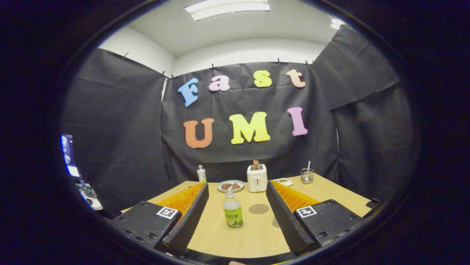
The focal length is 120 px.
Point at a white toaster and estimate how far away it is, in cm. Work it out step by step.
Position in the image: (257, 178)
Endpoints: (247, 179), (267, 177)
Span in the image = √((267 − 247)² + (179 − 177)²) = 20 px
True span ≈ 11.9 cm
Distance = focal length × true span / span in the image = 120 × 11.9 / 20 = 71.4 cm
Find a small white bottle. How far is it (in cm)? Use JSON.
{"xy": [201, 173], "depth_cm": 74.8}
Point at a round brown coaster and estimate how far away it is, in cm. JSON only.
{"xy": [259, 208], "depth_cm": 45.0}
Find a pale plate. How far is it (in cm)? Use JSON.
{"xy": [219, 188], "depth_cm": 70.3}
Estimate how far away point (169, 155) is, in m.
0.981
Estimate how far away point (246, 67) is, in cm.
114.3
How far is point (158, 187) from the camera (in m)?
0.777
